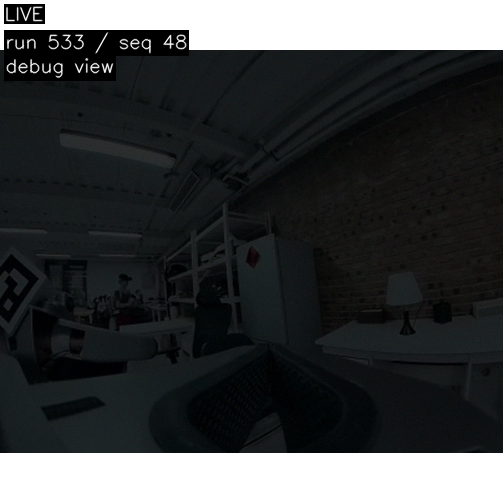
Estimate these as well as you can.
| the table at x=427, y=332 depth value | 0.8 metres |
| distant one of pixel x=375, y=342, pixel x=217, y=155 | Pixel x=217, y=155 |
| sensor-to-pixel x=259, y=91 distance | 1.5 metres |
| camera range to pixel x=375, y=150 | 1.3 metres |
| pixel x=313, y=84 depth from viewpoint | 1.4 metres |
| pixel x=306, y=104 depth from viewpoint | 1.7 metres |
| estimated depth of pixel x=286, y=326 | 1.4 metres |
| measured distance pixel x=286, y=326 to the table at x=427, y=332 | 1.0 metres |
